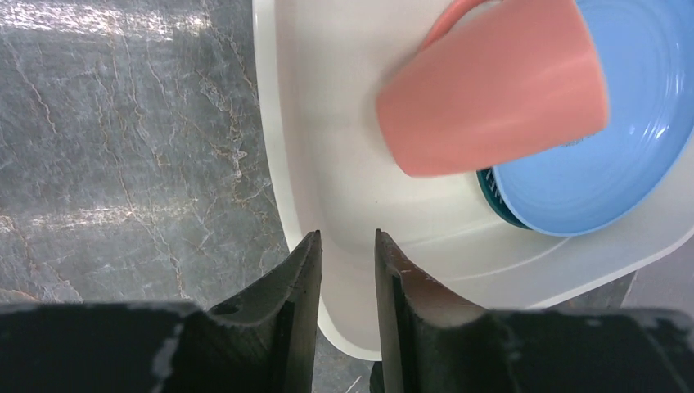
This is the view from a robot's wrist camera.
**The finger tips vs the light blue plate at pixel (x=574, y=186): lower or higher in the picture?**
Lower

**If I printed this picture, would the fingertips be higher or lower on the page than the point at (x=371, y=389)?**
Higher

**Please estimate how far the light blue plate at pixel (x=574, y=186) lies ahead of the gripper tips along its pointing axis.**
0.126m

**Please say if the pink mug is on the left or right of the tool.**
Right

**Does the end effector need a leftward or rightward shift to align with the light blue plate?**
Right

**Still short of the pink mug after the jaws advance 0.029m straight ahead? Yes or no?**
Yes

